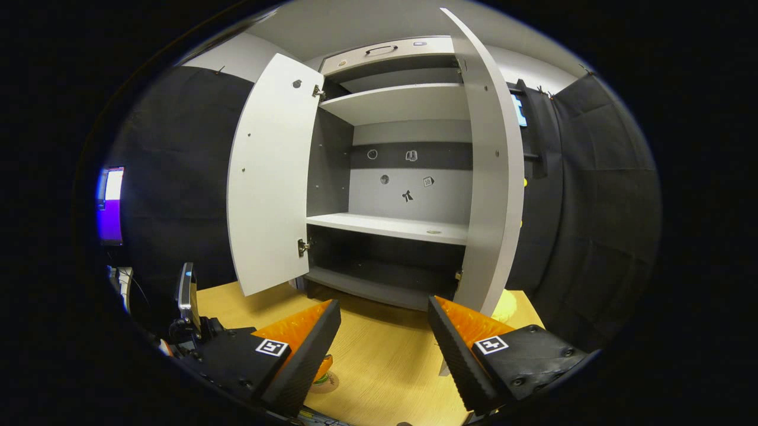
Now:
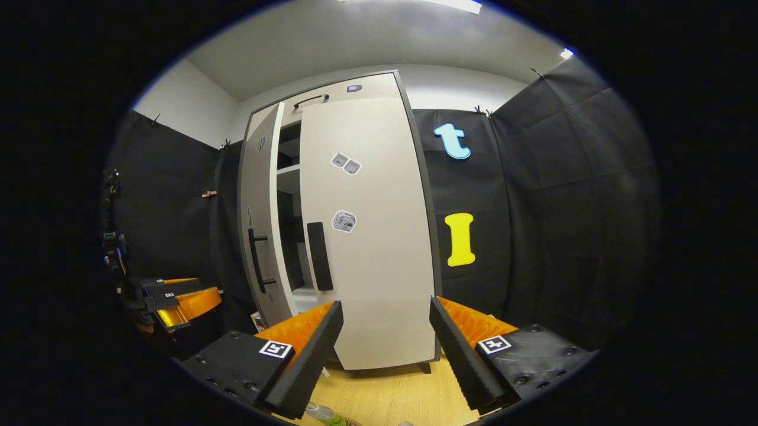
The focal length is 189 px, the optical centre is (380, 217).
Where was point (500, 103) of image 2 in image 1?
[558, 88]
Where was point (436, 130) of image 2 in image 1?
hidden
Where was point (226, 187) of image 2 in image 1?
hidden
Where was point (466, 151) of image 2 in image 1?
[528, 122]
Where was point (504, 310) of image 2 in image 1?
[535, 296]
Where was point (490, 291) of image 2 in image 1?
[529, 269]
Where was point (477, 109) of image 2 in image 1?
[539, 88]
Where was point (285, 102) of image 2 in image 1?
[357, 50]
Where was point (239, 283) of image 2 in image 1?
hidden
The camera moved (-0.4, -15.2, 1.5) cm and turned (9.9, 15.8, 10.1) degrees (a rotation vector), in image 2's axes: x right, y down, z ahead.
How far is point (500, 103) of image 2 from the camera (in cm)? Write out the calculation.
Match in image 1: (558, 88)
Lens distortion: too large to triangulate
Depth by eye: about 109.3 cm
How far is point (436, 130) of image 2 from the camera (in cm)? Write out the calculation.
Match in image 1: hidden, so can't triangulate
Depth by eye: about 103.6 cm
